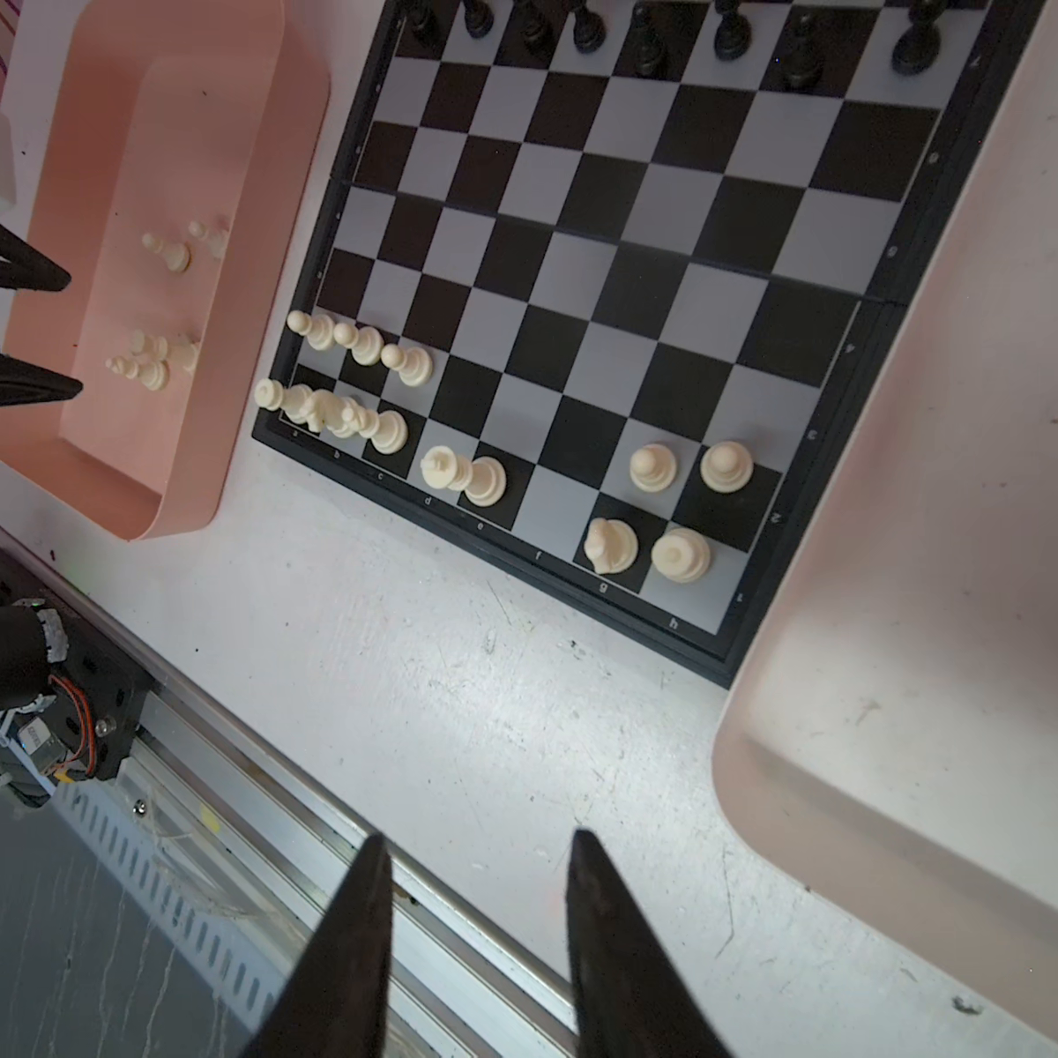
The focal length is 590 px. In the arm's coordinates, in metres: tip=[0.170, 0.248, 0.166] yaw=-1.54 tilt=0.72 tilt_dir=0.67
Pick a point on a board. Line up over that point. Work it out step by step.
Board: pixel (646, 255)
Where the gripper would land: (648, 696)
Gap right in the picture ~ 0.008 m
Gap up in the picture ~ 0.154 m
Picture right, in the arm's axes = (cos(yaw), sin(yaw)) = (cos(-1.54), sin(-1.54)) = (0.031, -1.000)
Picture up, in the arm's axes = (-sin(yaw), cos(yaw)) = (1.000, 0.031)
Move = gap right * picture right + gap up * picture up = 0.008 * (0.031, -1.000) + 0.154 * (1.000, 0.031) = (0.154, -0.003) m
Goal = tip + move = (0.170, 0.248) + (0.154, -0.003) = (0.324, 0.245) m
Distance to move = sqrt(0.154**2 + (-0.003)**2) = 0.154 m
Lined up before the move (within 0.02 m)? 0.154 >= 0.02, so no
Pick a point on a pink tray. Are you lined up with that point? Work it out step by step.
Pink tray: pixel (194, 82)
Where the gripper would land: (648, 696)
Gap right in the picture ~ -0.262 m
Gap up in the picture ~ 0.329 m
Picture right, in the arm's axes = (cos(yaw), sin(yaw)) = (cos(-1.54), sin(-1.54)) = (0.031, -1.000)
Picture up, in the arm's axes = (-sin(yaw), cos(yaw)) = (1.000, 0.031)
Move = gap right * picture right + gap up * picture up = -0.262 * (0.031, -1.000) + 0.329 * (1.000, 0.031) = (0.321, 0.272) m
Goal = tip + move = (0.170, 0.248) + (0.321, 0.272) = (0.491, 0.520) m
Distance to move = sqrt(0.321**2 + 0.272**2) = 0.421 m
Lined up (within 0.02 m)? 0.421 >= 0.02, so no
